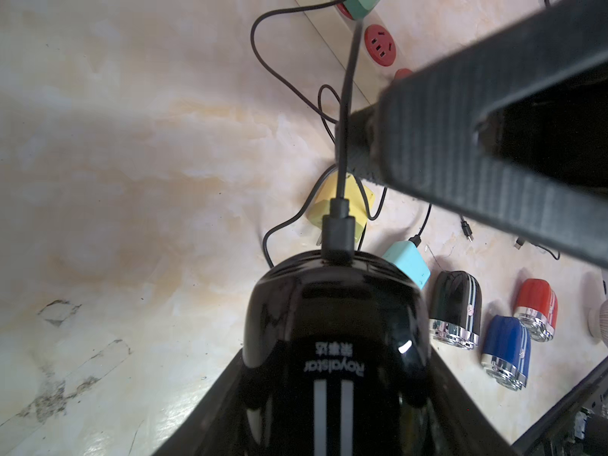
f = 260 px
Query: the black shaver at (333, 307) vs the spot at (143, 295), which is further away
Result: The spot at (143, 295).
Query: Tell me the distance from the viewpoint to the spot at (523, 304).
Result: 31.4 cm.
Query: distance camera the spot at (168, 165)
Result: 17.4 cm.
